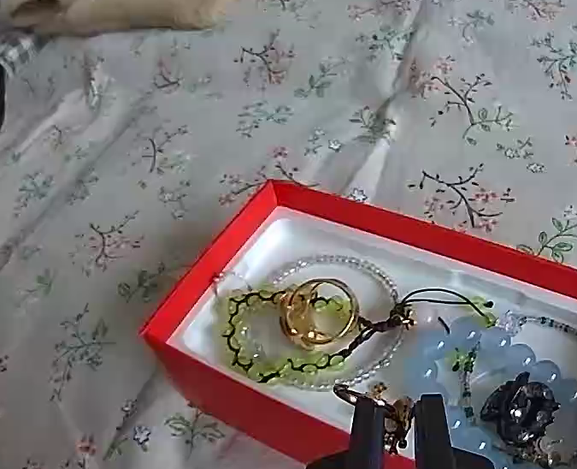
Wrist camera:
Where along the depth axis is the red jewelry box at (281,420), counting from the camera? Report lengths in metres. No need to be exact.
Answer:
0.17 metres
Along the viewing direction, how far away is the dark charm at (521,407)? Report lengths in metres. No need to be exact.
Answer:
0.15 metres
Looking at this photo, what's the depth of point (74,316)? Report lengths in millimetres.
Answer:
280 millimetres
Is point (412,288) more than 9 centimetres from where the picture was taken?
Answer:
yes
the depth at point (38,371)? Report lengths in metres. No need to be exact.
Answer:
0.26 metres
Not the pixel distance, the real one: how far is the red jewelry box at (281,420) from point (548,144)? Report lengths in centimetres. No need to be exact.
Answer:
23 centimetres
